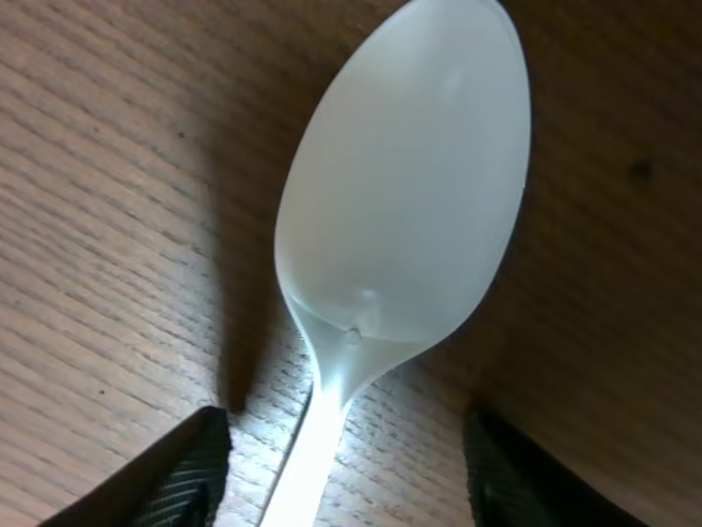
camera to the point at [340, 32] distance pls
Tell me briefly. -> In this image, the depth of the point at [340, 32] is roughly 7.2 centimeters.
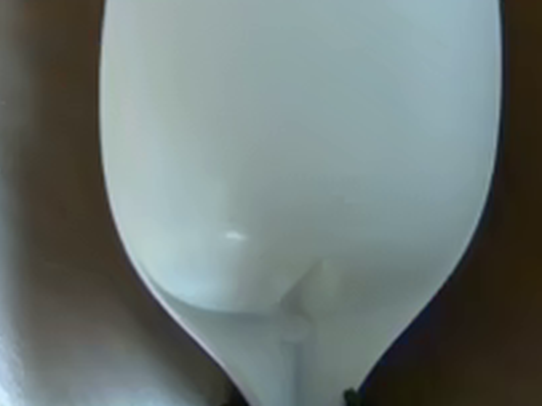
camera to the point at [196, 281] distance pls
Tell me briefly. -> In this image, the depth of the point at [196, 281] is roughly 9.0 centimeters.
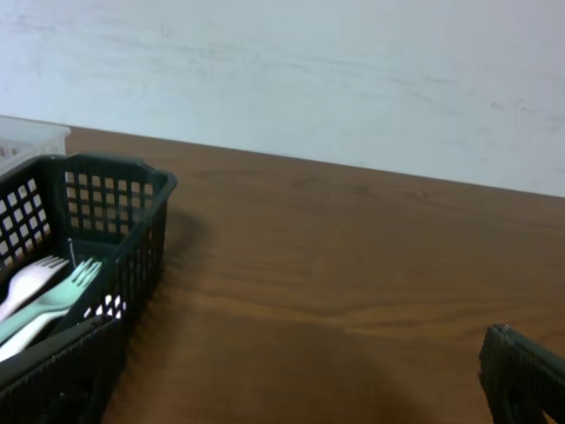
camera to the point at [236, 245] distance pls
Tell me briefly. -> In this image, the depth of the point at [236, 245] is roughly 40.9 centimeters.
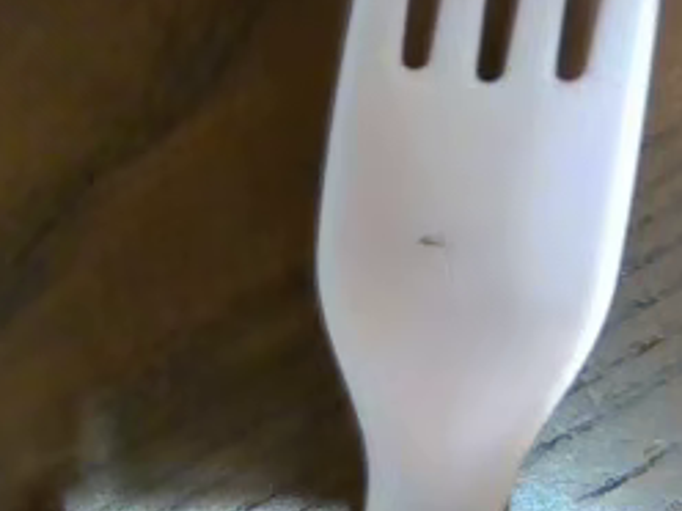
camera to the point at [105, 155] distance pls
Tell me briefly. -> In this image, the depth of the point at [105, 155] is roughly 7.9 centimeters.
